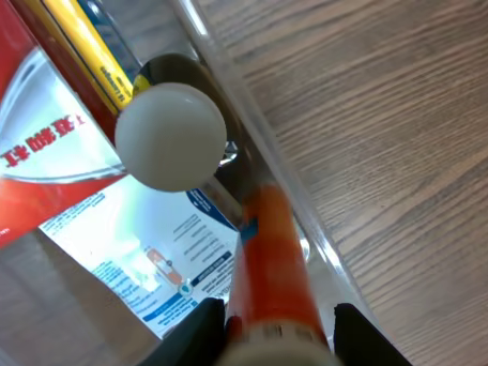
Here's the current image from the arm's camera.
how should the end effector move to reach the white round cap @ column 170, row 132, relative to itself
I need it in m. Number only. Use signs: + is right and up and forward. (-0.028, 0.046, 0.021)
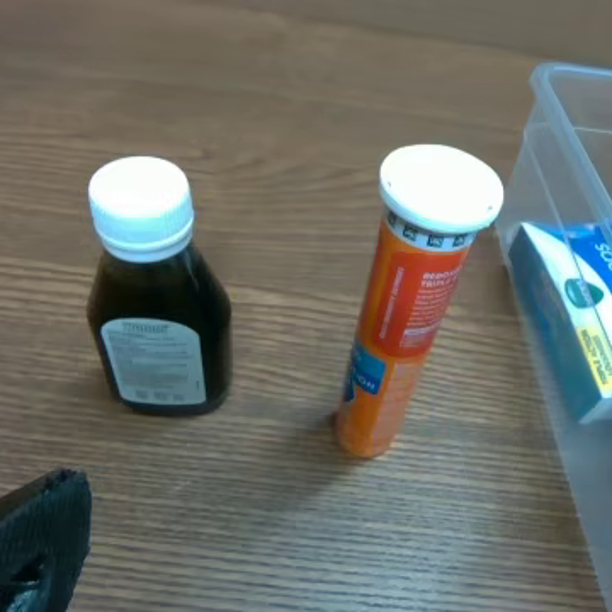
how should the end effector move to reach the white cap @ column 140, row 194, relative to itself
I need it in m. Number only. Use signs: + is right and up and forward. (-0.063, 0.030, 0.092)
